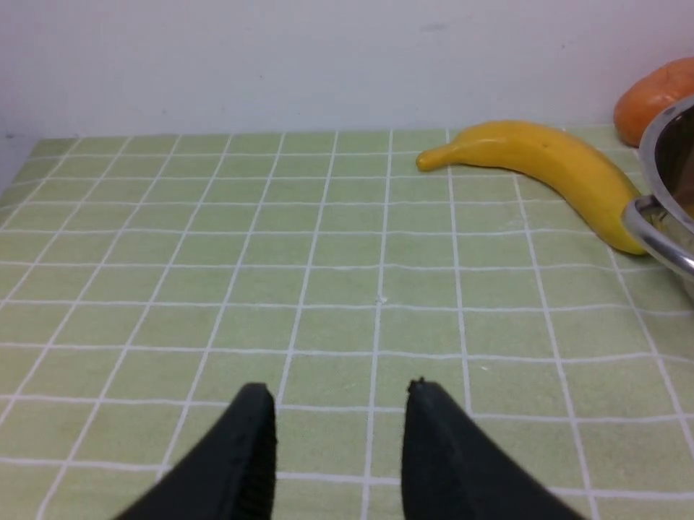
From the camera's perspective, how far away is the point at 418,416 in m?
0.102

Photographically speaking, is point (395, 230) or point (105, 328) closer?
point (105, 328)

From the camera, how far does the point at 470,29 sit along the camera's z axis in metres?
0.516

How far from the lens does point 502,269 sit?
404mm

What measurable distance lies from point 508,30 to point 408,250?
0.213 meters

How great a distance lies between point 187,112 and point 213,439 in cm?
51.5

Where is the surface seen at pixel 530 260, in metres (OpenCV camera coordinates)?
(0.114, 0.000, 0.410)

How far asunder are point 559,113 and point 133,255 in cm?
36.4

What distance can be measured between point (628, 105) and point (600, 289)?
0.191m

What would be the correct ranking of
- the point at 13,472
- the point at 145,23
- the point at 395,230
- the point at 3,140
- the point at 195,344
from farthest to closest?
the point at 3,140
the point at 145,23
the point at 395,230
the point at 195,344
the point at 13,472

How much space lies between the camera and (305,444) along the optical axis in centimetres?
30.1

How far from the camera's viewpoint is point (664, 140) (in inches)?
15.14

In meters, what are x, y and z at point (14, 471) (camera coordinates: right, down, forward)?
(-0.152, 0.097, 0.293)

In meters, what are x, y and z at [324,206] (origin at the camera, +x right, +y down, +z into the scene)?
(-0.017, -0.039, 0.473)

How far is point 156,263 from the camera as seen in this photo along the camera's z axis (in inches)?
16.63

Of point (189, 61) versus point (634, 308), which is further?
point (189, 61)

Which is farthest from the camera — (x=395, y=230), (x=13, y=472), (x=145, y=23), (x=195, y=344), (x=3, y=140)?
(x=3, y=140)

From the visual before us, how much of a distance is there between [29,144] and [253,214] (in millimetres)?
268

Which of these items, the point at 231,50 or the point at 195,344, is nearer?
the point at 195,344

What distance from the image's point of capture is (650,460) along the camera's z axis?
0.953 feet

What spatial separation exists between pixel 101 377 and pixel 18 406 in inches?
1.63

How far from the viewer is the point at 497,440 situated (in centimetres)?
30.0

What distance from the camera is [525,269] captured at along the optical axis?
40.4 centimetres
